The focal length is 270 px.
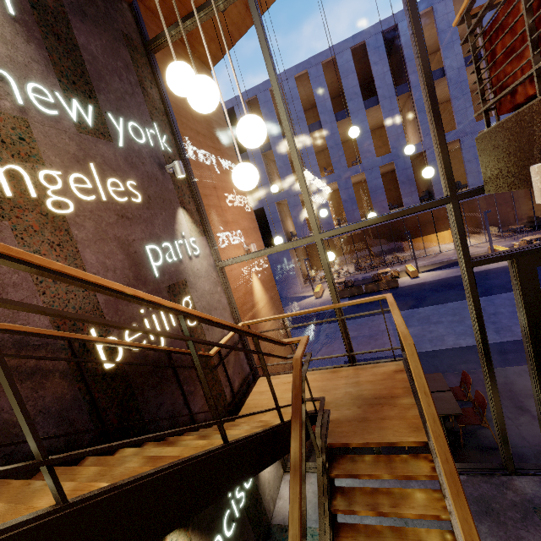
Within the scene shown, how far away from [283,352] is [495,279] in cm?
1245

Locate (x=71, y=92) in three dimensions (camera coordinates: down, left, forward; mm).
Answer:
(-2062, 2307, 3135)

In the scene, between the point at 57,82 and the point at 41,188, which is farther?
the point at 57,82

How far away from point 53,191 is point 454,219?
16.3ft

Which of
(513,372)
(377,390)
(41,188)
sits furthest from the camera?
(513,372)

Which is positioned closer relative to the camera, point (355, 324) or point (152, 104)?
point (152, 104)

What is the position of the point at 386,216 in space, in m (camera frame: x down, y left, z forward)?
(-0.82, -1.78, 4.15)

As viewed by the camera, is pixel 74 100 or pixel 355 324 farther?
pixel 355 324

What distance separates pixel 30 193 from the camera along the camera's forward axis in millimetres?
2453

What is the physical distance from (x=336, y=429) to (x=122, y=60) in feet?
20.0

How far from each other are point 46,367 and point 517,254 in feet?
18.5

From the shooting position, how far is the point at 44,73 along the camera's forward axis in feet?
9.45

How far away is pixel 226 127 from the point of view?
24.4 ft

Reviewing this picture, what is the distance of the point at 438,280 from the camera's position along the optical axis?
51.5ft

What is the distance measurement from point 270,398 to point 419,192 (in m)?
23.5

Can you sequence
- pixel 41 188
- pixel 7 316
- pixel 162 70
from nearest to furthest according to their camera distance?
pixel 7 316
pixel 41 188
pixel 162 70

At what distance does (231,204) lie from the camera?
6512 millimetres

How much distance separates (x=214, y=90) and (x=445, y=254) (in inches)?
890

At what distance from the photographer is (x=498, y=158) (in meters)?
2.52

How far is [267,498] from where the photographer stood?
193 inches

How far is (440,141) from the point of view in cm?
376

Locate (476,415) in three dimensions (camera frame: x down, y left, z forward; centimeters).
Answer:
(277, -394, 518)

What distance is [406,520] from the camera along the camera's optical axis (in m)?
4.25
